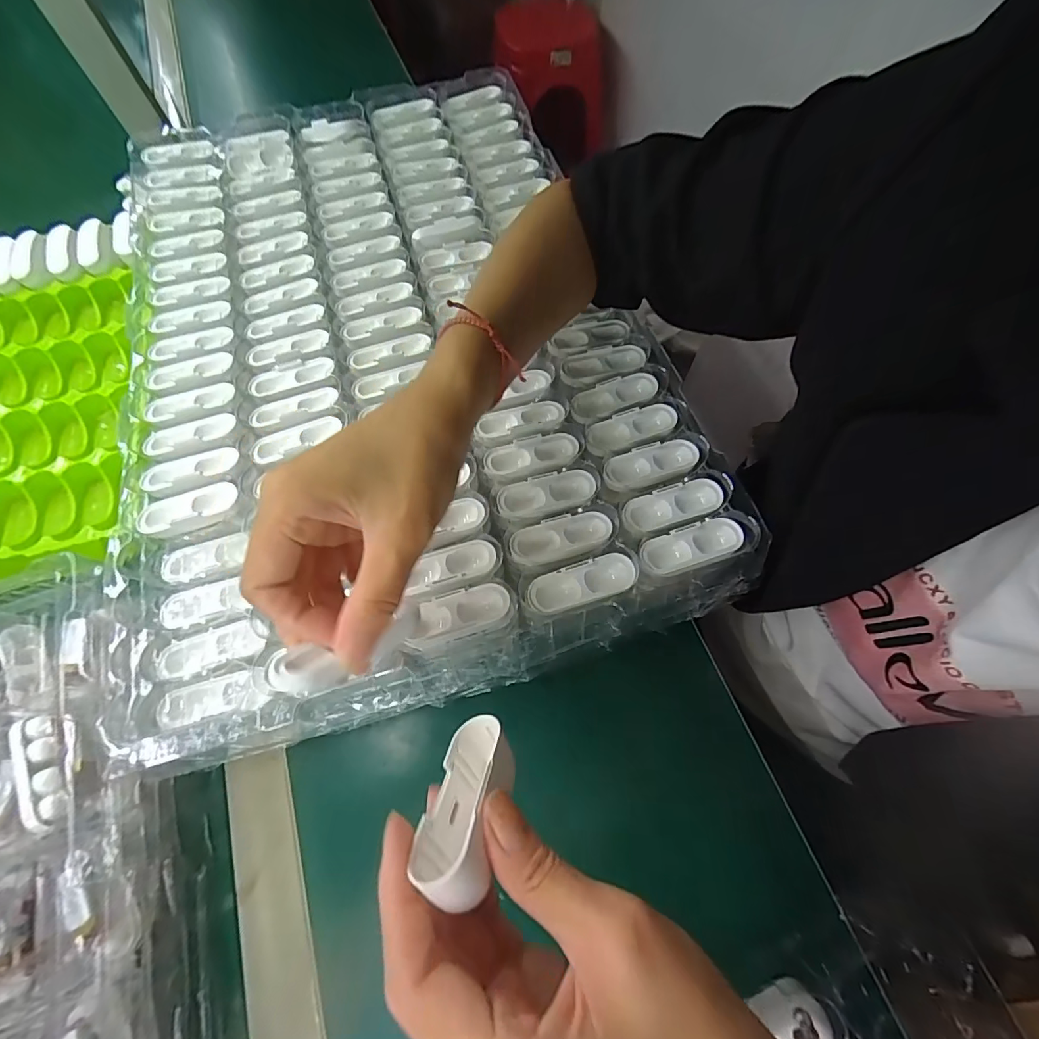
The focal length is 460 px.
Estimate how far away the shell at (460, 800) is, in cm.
18.0
